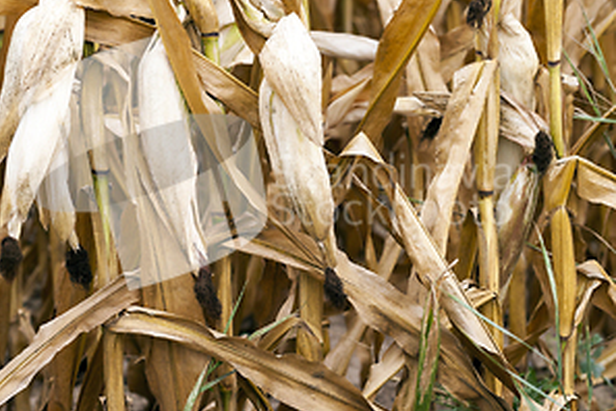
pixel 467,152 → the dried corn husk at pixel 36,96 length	0.5 m
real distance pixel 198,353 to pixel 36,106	0.3 m
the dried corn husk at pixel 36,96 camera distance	1.3 m
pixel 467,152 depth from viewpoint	1.4 m
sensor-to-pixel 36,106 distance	1.2 m
